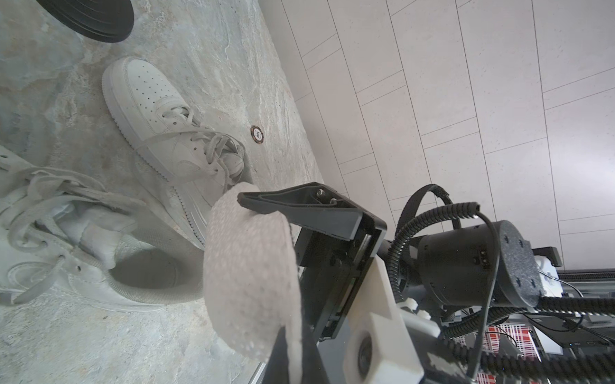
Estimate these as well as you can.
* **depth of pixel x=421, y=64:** 64.2cm
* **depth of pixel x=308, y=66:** 73.2cm
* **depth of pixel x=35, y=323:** 19.2cm
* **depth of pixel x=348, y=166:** 80.5cm
